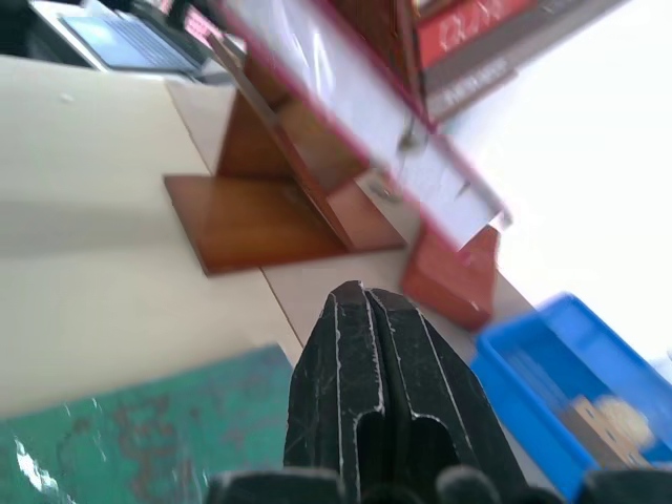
Camera-to-spot at (551,332) range, in millimeters?
545 mm
Quick one: how much further out is the spot at (531,357) than the spot at (129,470), in millimeters?
277 mm
the spot at (170,399) further from lens than the spot at (65,41)
no
Quick one: how much further out is the spot at (633,446) than the spot at (154,454), in millimeters?
152 mm
So how far is the spot at (129,470) from the spot at (633,446), in millimeters?
452 mm
